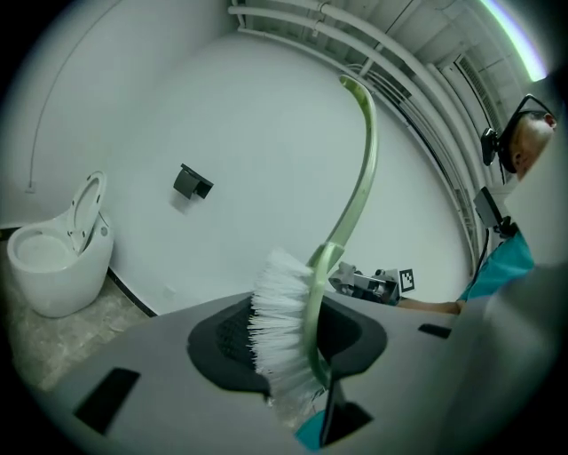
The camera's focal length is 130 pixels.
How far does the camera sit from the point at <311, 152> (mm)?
750

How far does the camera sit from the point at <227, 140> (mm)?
682

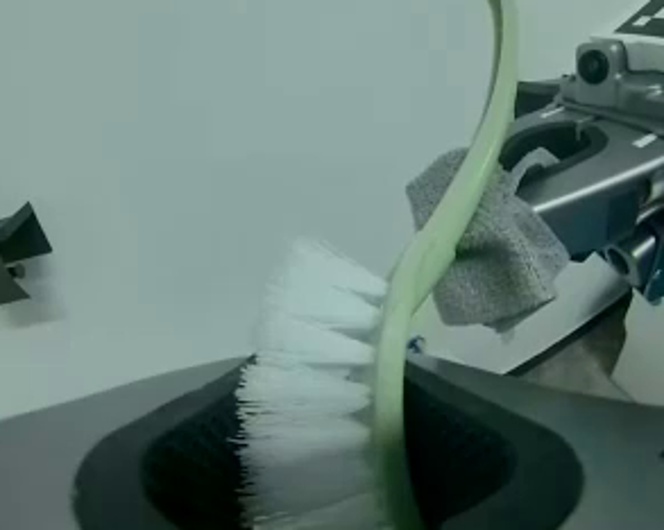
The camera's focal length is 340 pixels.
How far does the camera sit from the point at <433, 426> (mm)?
90

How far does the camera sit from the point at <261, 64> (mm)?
462

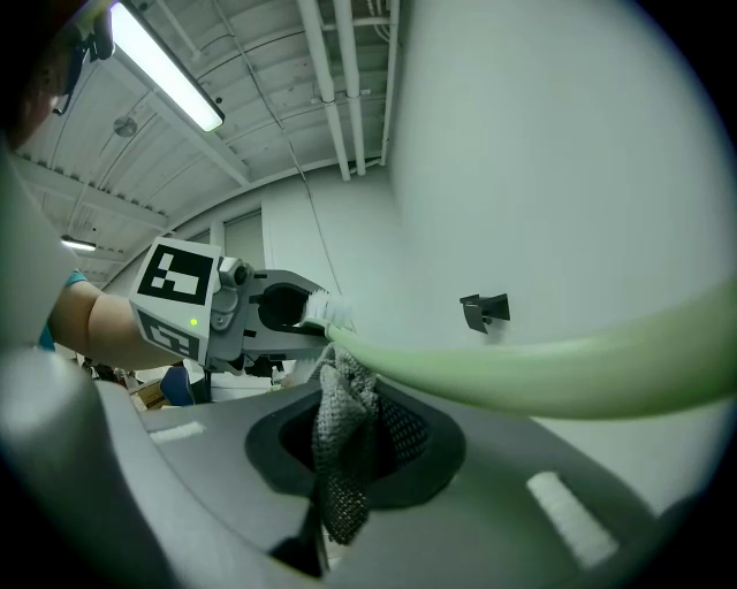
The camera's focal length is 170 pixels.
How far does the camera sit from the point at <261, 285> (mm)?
170

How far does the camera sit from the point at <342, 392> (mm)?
79

